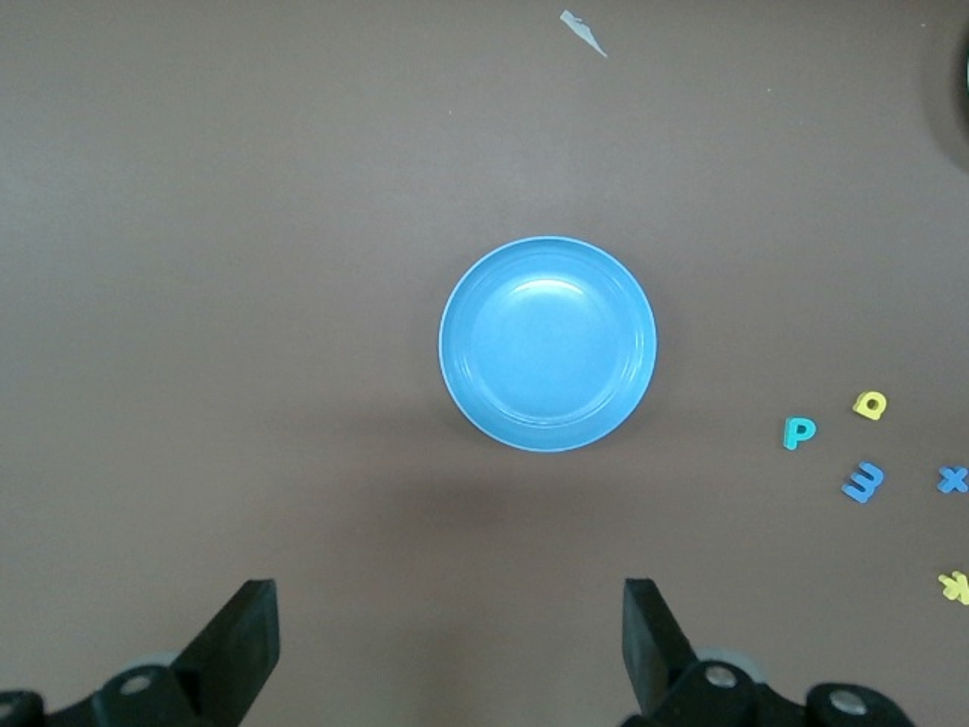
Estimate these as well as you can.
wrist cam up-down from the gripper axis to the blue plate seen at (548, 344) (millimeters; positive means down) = -52
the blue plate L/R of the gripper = right
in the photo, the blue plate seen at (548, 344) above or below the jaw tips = above
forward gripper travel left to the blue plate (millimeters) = 396
